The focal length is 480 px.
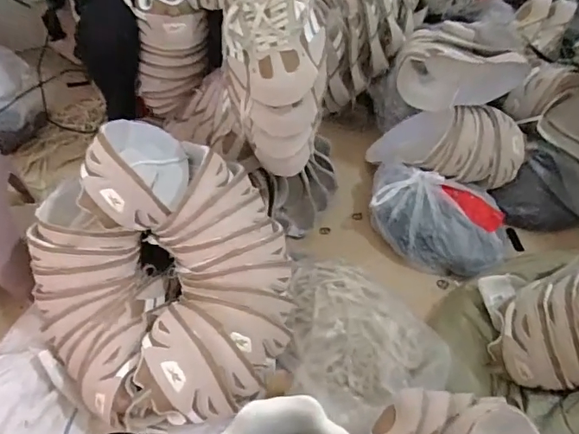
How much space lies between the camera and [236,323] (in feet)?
2.090

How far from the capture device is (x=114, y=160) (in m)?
0.655

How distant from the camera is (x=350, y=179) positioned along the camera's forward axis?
1091 millimetres

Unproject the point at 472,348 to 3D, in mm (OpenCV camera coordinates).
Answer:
(274, 197, 720)

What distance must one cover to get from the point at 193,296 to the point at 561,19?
35.93 inches

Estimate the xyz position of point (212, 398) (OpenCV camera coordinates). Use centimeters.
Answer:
(-9.4, 22.1, 58.4)

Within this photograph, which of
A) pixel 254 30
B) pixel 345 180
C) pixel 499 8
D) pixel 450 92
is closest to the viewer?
pixel 254 30

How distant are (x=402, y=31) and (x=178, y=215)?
710mm

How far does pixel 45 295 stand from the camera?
0.734 m

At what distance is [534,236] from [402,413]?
0.563m

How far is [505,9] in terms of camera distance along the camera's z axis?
118.7cm

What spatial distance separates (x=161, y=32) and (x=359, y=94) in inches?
21.40

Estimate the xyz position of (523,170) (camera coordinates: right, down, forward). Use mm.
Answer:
(477, -94, 981)

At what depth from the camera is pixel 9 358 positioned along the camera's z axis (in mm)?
713

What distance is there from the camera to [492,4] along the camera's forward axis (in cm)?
125.8

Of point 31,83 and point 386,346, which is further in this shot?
point 31,83

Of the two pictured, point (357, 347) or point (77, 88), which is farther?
point (77, 88)

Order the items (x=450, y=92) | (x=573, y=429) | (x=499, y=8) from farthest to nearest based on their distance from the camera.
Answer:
1. (x=499, y=8)
2. (x=450, y=92)
3. (x=573, y=429)

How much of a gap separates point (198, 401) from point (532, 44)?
968 mm

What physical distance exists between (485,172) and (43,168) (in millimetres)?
942

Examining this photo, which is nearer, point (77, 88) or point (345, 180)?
point (345, 180)

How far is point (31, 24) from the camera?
135.4 cm

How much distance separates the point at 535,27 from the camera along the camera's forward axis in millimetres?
959
